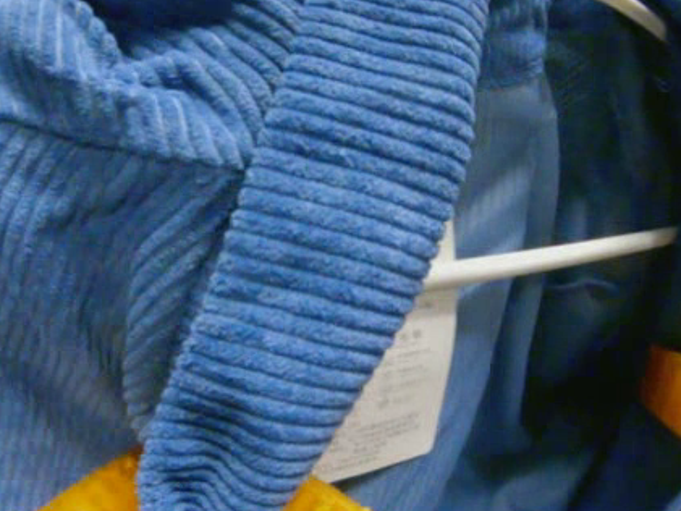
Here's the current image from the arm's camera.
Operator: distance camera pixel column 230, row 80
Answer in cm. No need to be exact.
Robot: 8 centimeters
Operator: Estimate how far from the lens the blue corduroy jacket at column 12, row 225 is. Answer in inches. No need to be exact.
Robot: 3 inches
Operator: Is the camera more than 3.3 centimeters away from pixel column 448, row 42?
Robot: Yes
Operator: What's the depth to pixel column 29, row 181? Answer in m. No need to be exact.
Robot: 0.07 meters
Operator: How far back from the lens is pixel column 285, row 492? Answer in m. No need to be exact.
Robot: 0.08 meters
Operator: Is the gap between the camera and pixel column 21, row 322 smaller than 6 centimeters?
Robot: No
